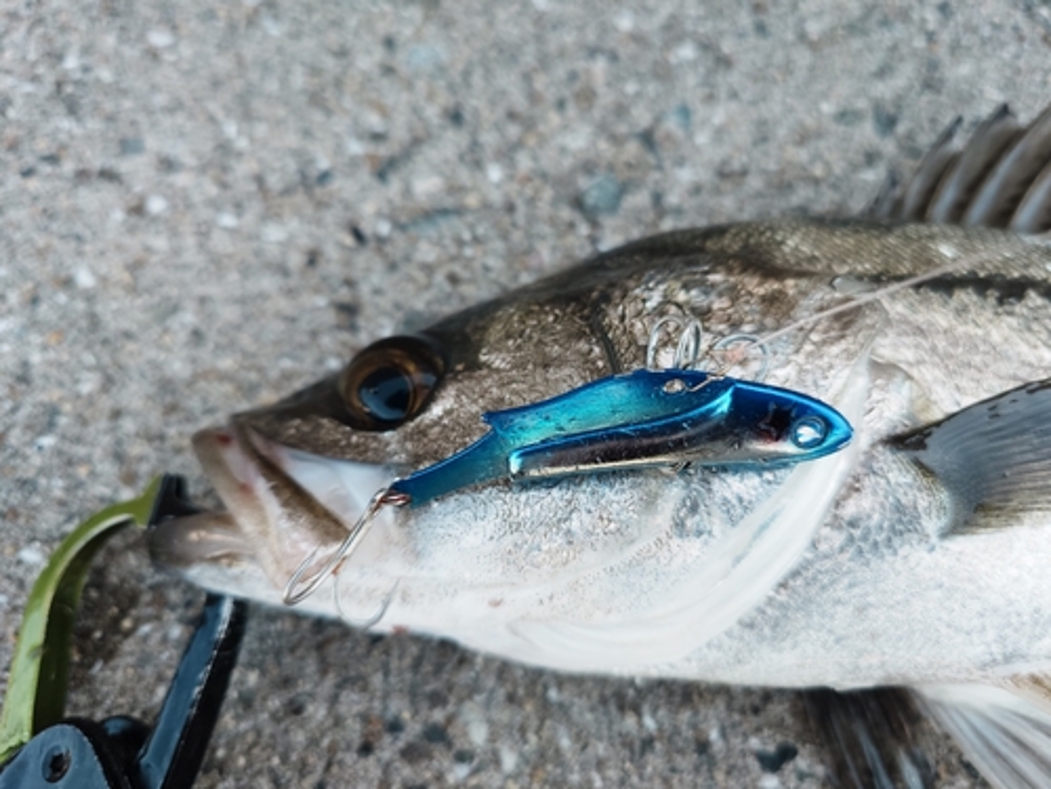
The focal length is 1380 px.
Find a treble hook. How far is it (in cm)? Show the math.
Pixel: (341, 550)
Opposite edges: (284, 602), (402, 493)
Apparent span = √((402 − 284)² + (602 − 493)²) = 161 px
Actual span ≈ 2.6 cm
Distance from the camera = focal length × actual span ÷ apparent span = 1380 × 2.6 ÷ 161 = 22.3 cm
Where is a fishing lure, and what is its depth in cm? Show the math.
Pixel: (614, 442)
Opposite edges: (286, 585), (833, 409)
Apparent span = √((833 − 286)² + (585 − 409)²) = 575 px
Actual span ≈ 9.0 cm
Distance from the camera = focal length × actual span ÷ apparent span = 1380 × 9.0 ÷ 575 = 21.6 cm
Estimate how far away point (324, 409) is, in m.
0.24
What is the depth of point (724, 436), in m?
0.22
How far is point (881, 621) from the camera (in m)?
0.24
